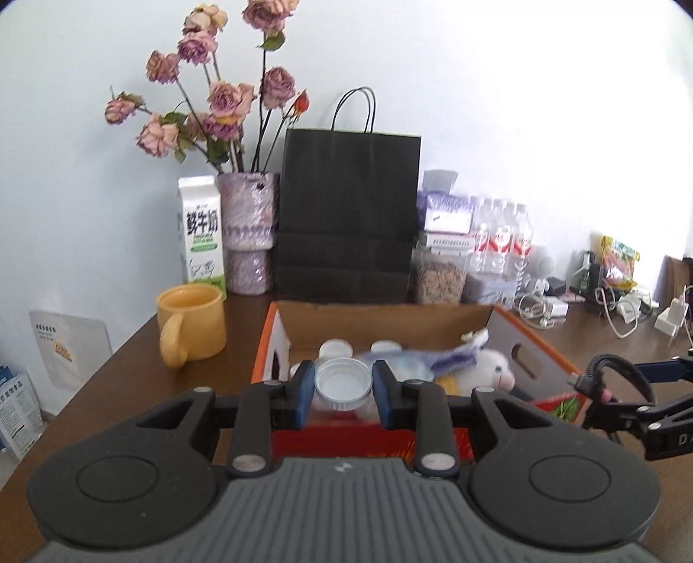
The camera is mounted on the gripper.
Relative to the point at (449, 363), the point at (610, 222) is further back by 16 inches.
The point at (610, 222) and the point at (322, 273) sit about 33 inches from each other.
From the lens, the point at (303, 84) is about 23 inches away.
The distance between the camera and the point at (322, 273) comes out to 24 inches.
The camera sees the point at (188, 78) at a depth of 22 inches.
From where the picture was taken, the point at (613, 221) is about 27 inches away.
